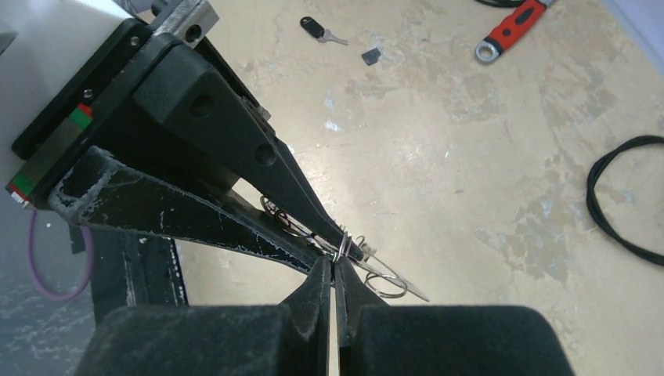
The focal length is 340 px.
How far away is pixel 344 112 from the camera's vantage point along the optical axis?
484mm

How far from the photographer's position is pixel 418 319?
0.110ft

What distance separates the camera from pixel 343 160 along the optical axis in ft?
1.52

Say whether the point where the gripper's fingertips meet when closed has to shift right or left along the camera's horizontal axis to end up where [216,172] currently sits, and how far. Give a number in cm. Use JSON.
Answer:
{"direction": "left", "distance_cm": 5.2}

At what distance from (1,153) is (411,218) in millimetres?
391

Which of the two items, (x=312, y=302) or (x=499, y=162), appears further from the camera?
(x=499, y=162)

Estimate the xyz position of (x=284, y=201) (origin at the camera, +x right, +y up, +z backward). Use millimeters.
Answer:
(-22, -4, -139)

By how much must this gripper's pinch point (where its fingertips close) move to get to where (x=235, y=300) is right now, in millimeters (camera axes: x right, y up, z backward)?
(-125, -107, -270)

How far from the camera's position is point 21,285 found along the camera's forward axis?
434 millimetres

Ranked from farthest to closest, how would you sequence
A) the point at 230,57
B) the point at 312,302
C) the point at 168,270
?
the point at 230,57 → the point at 168,270 → the point at 312,302

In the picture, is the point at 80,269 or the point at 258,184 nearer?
the point at 258,184

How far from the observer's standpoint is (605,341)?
377 mm

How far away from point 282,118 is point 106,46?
0.40 meters

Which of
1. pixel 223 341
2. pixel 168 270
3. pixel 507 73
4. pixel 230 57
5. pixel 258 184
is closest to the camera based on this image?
pixel 223 341

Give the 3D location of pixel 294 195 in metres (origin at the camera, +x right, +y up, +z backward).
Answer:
(-0.018, -0.001, -0.140)

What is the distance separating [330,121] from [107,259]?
1.137ft

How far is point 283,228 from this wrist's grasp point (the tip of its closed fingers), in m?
0.03

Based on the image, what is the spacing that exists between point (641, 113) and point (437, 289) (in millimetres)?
371

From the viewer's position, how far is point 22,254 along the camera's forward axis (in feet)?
1.46

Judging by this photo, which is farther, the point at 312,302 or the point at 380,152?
the point at 380,152

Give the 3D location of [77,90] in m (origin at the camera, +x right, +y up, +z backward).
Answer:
(-0.072, 0.028, -0.093)

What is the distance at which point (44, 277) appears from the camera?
435mm

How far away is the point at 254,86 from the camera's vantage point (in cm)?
50.7

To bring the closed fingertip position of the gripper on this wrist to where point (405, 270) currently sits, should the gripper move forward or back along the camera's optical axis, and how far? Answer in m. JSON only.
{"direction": "forward", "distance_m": 0.267}

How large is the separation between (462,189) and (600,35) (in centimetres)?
32.6

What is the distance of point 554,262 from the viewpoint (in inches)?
15.97

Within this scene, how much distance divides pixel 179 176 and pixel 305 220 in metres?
0.05
